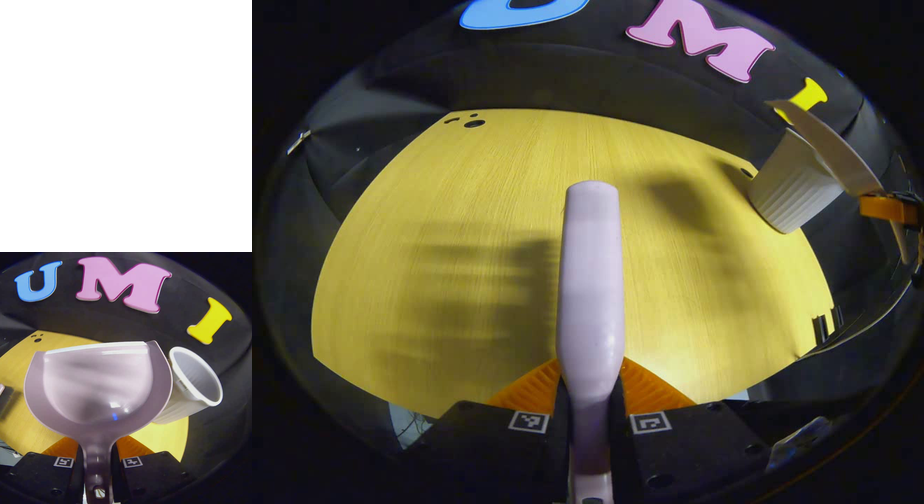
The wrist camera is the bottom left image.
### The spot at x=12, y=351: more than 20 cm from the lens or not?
yes

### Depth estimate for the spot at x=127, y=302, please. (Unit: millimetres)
365 mm

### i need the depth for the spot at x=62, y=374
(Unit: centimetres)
15.2 cm

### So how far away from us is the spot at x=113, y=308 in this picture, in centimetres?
40.7 cm

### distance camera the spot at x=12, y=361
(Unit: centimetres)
33.9 cm

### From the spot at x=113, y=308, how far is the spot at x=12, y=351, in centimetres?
62.3 cm

